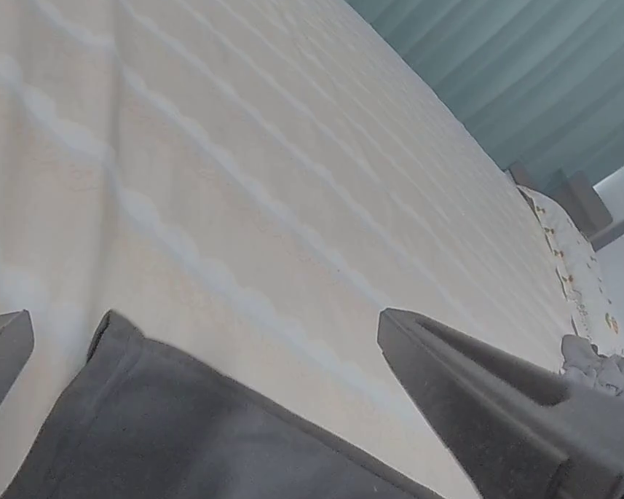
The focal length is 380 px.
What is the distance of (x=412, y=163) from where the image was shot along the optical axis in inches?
21.92

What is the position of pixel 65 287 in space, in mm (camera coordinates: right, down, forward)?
(-98, 21, 135)

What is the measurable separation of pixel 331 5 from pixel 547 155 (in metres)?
1.301

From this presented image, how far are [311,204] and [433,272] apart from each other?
7.55 inches

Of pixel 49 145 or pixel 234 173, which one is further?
pixel 234 173

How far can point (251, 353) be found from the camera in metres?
0.203

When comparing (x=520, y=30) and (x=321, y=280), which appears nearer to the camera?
(x=321, y=280)

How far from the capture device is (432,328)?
0.317ft

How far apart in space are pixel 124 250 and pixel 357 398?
6.81 inches

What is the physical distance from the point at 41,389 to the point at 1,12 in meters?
0.212

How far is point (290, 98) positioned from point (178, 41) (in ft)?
0.444

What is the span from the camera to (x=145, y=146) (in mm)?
197

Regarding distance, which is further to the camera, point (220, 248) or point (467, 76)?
point (467, 76)

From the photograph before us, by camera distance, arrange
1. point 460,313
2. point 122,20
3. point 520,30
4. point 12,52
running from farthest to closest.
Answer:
1. point 520,30
2. point 460,313
3. point 122,20
4. point 12,52

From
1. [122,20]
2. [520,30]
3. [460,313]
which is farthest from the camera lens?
[520,30]

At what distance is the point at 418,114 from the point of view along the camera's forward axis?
761 mm

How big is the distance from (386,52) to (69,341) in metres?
0.998

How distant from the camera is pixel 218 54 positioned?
298 mm

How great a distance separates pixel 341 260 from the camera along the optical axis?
0.993 feet

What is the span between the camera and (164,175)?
0.201m

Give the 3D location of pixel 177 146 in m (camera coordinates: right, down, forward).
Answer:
(-0.082, -0.062, 0.217)

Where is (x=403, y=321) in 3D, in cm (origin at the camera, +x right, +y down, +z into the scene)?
(2.4, 1.9, 10.2)

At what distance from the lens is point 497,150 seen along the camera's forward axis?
159.8 cm
